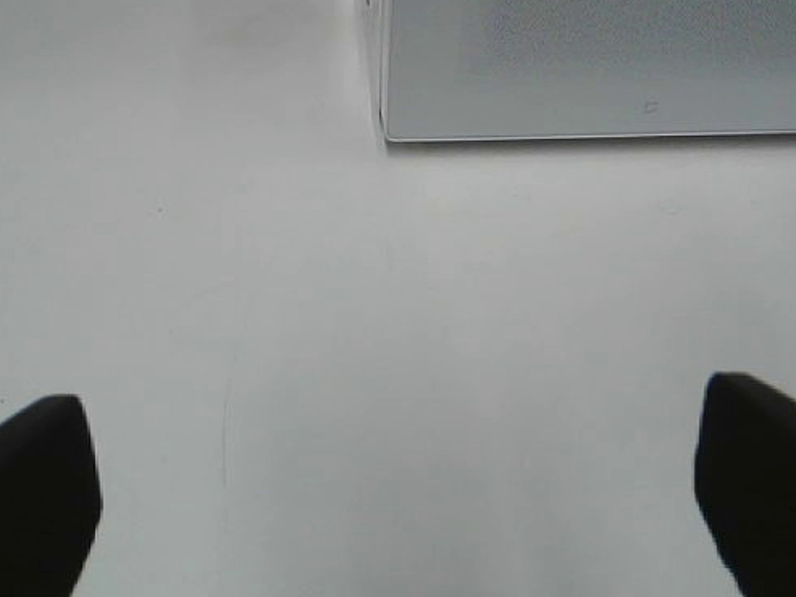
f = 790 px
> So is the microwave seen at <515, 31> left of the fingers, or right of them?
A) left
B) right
B)
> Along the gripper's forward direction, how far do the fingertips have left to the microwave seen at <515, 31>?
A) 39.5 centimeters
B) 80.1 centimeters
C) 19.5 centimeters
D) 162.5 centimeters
A)
